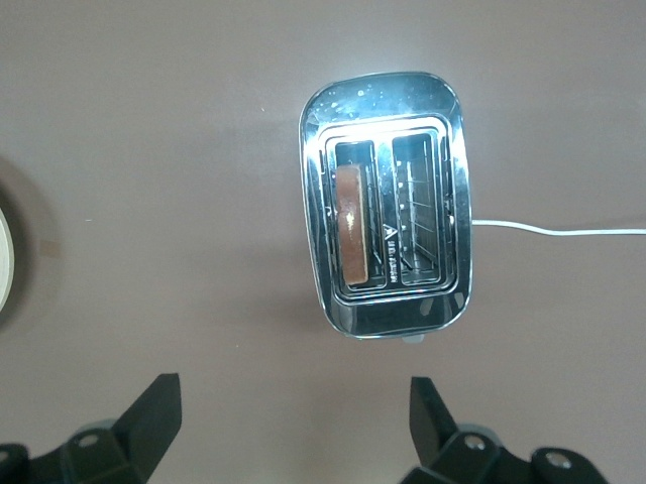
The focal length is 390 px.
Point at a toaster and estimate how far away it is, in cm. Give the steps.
Position in the image: (386, 202)
Edge pixels: (377, 74), (396, 336)
Apparent span = √((396 − 377)² + (336 − 74)²) = 263 px
Physical span ≈ 24.7 cm
Depth = focal length × physical span ÷ apparent span = 390 × 24.7 ÷ 263 = 36.6 cm
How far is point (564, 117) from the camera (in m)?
0.523
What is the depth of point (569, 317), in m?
0.569
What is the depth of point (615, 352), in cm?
57.7
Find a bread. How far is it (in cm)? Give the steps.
Position in the image: (352, 228)
Edge pixels: (347, 165), (355, 284)
Apparent span = √((355 − 347)² + (284 − 165)²) = 119 px
Physical span ≈ 10.2 cm
Depth = focal length × physical span ÷ apparent span = 390 × 10.2 ÷ 119 = 33.4 cm
